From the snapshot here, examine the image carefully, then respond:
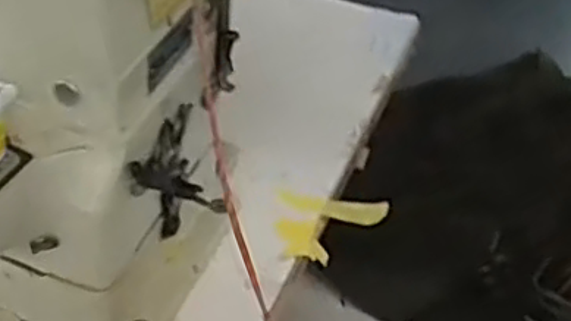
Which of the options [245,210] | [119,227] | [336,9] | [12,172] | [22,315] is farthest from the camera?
[336,9]

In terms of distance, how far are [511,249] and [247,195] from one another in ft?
0.66

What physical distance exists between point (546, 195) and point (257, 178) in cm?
23.5

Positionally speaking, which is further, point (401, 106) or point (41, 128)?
point (401, 106)

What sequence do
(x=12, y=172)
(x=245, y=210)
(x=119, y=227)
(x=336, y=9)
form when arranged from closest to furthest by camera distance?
(x=12, y=172)
(x=119, y=227)
(x=245, y=210)
(x=336, y=9)

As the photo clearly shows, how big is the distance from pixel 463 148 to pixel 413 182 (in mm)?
54

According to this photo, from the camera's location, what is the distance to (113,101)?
0.42m

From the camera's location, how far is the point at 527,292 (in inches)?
26.00

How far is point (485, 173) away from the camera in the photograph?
0.76 meters

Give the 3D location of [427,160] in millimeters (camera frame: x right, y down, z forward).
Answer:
(127, 0, 802)

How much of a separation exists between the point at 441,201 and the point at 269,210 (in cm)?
21.0

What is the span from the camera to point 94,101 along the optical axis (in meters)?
0.42

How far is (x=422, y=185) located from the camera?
79.6 centimetres

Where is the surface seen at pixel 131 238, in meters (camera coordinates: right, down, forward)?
(-0.091, 0.046, 0.497)

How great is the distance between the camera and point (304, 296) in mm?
822

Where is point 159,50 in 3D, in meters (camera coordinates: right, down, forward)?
(-0.067, -0.059, 0.450)

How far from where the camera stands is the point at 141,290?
0.54 m

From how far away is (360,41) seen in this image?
0.79m

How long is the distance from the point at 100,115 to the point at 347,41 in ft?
1.34

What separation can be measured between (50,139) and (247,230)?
8.31 inches

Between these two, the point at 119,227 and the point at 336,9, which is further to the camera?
the point at 336,9

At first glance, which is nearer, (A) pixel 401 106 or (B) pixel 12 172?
(B) pixel 12 172

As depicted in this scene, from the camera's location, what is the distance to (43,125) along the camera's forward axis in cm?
42.9
